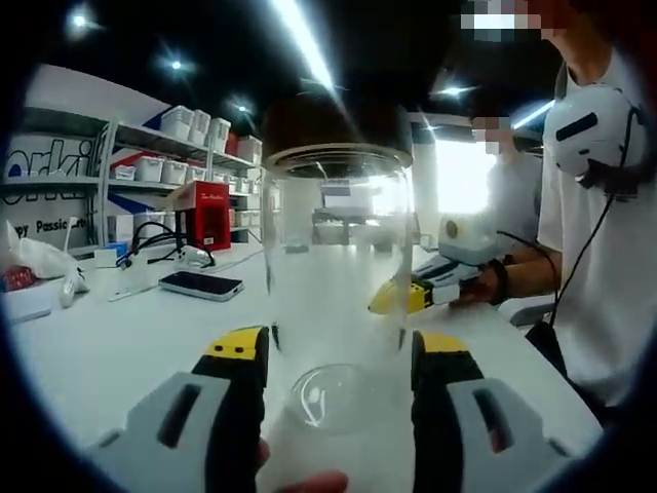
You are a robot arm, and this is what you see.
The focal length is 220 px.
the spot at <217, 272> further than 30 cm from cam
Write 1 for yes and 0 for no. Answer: 1
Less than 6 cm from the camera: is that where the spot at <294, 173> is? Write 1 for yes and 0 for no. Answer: 0
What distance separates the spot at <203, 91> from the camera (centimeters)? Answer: 209.7 cm.
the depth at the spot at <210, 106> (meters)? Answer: 2.450 m.
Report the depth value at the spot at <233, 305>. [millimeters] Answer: 278 mm.
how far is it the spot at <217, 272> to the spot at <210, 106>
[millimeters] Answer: 3348 mm.
